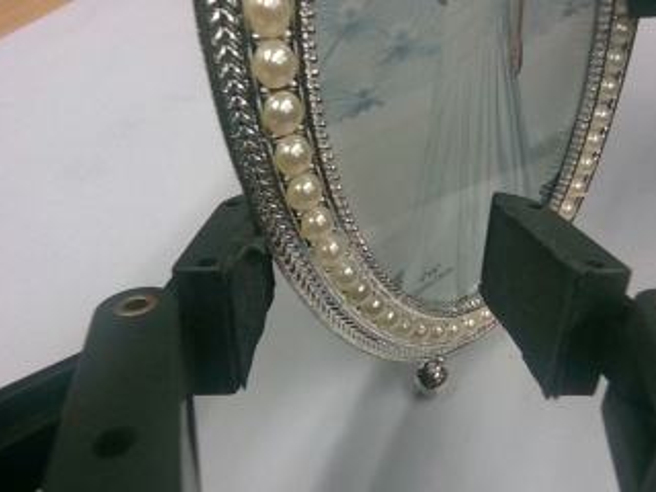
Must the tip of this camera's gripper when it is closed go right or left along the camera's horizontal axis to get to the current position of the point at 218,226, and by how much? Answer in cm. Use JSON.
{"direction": "left", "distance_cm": 3.2}

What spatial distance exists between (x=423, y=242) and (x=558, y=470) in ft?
0.29

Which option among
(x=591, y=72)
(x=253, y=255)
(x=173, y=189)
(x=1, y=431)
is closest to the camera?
(x=1, y=431)

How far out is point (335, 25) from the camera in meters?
0.09

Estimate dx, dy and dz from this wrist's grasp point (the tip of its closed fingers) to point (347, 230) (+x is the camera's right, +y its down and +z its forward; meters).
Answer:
(-0.006, 0.001, -0.018)

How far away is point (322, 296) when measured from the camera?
0.09 m

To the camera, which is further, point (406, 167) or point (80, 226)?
point (80, 226)

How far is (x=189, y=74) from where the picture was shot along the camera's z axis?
27.3 centimetres

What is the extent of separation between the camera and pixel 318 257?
8.9cm

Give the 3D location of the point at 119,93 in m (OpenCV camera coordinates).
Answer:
(-0.120, -0.088, 0.262)

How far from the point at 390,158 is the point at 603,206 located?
0.500 ft

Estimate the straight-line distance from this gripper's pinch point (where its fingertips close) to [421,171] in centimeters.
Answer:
1.8

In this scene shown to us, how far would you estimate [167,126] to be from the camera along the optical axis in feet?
0.80

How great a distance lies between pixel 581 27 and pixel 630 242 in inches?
4.12

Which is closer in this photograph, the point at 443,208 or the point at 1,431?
the point at 1,431

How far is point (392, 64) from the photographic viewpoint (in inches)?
3.70

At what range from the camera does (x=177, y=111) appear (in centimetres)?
25.0

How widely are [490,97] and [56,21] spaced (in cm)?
32.9

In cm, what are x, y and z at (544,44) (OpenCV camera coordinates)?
(6.1, -5.7, 12.1)

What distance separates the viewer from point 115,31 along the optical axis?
30.8cm

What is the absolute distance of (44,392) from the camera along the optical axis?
65 mm

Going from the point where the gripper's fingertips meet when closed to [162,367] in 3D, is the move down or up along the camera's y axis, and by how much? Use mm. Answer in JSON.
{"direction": "down", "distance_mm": 21}

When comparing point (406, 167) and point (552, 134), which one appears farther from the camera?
point (552, 134)

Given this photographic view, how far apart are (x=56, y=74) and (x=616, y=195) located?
32.0cm

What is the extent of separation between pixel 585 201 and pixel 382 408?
13.8cm

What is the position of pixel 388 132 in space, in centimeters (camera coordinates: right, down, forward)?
(1.3, -2.5, 9.8)

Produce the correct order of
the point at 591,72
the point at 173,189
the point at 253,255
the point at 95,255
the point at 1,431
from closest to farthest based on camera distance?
the point at 1,431 → the point at 253,255 → the point at 591,72 → the point at 95,255 → the point at 173,189
